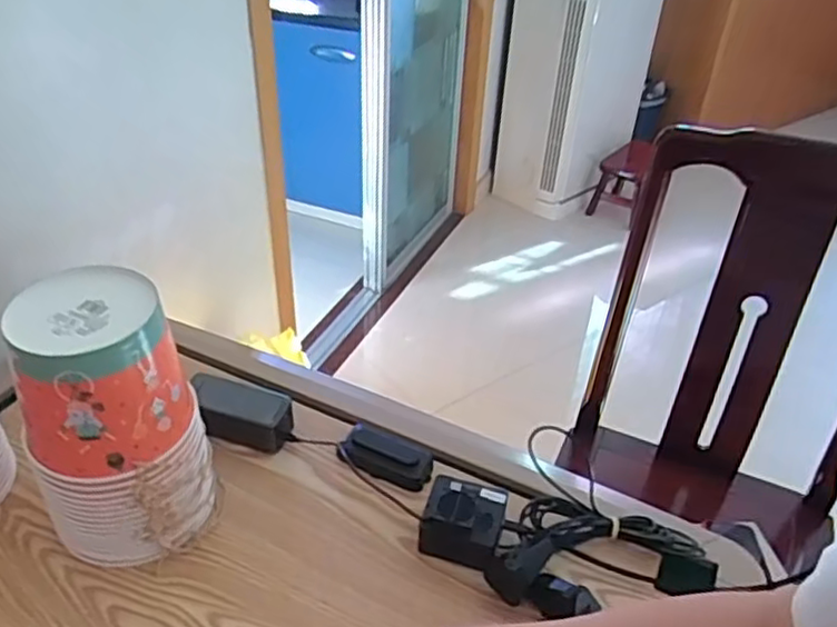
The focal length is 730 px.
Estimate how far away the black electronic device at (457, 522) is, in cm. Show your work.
Edges: (474, 482), (449, 561)
Physical size ≈ 8.3 cm
Apparent size = √((474 - 449)² + (561 - 482)²) = 83 px
Depth = focal length · physical size / apparent size = 730 · 8.3 / 83 = 73.0 cm
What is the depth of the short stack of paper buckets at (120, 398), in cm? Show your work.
Edges: (71, 268), (155, 560)
Physical size ≈ 29.2 cm
Apparent size = √((155 - 71)² + (560 - 268)²) = 304 px
Depth = focal length · physical size / apparent size = 730 · 29.2 / 304 = 70.1 cm
